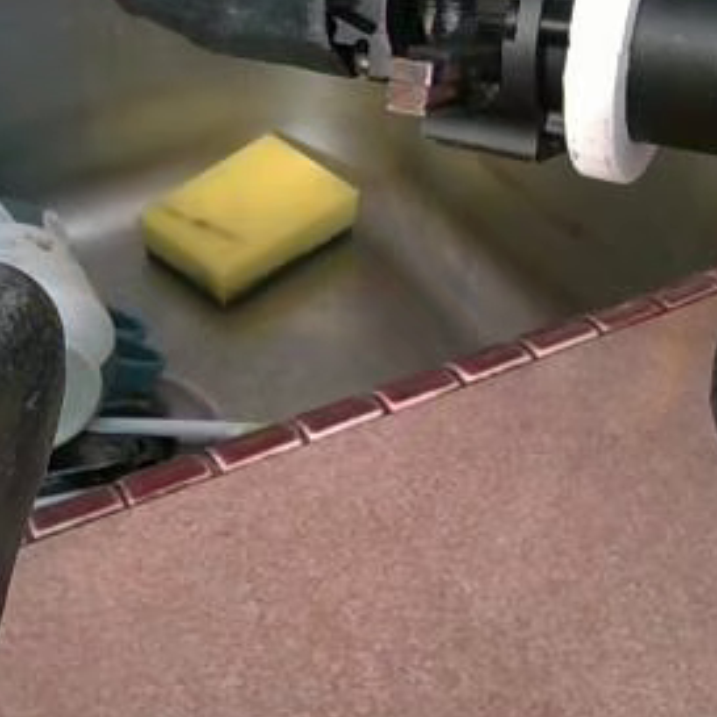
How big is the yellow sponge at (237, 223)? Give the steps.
Actual span ≈ 9.6 cm
Edges: (171, 265), (325, 169)
Span in pixels = √((325 − 171)² + (265 − 169)²) = 181 px
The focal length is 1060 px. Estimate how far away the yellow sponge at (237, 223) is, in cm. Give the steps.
Distance = focal length × actual span ÷ span in pixels = 1060 × 9.6 ÷ 181 = 56.2 cm
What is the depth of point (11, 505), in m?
0.089
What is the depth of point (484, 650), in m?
0.181
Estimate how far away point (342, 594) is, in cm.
19.0
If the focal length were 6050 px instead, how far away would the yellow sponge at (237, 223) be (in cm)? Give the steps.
Distance = focal length × actual span ÷ span in pixels = 6050 × 9.6 ÷ 181 = 320.9 cm
